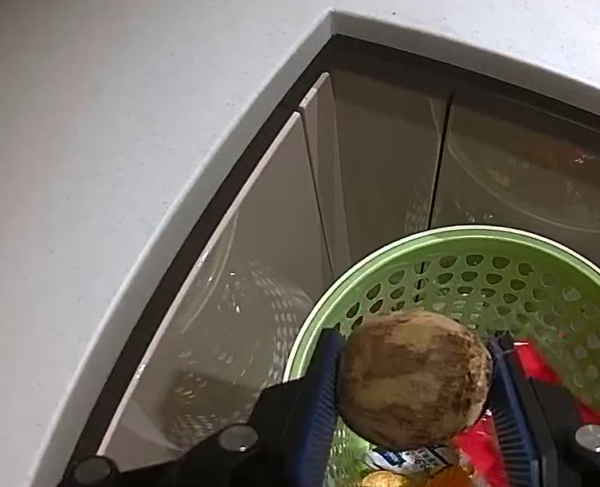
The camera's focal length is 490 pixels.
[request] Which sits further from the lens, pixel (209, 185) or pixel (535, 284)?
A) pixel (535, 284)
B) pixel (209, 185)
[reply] A
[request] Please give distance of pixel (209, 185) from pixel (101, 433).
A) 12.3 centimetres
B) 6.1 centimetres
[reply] A
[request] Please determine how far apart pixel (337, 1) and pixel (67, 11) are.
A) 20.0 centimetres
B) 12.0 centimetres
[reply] A
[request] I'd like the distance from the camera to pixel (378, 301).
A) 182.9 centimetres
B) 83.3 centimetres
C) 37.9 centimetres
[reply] C
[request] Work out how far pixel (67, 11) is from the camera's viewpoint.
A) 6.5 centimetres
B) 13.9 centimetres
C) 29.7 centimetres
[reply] C
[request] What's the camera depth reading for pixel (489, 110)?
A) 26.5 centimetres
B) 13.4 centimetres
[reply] A
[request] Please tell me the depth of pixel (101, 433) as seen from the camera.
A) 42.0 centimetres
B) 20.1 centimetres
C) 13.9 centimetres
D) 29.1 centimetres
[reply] B
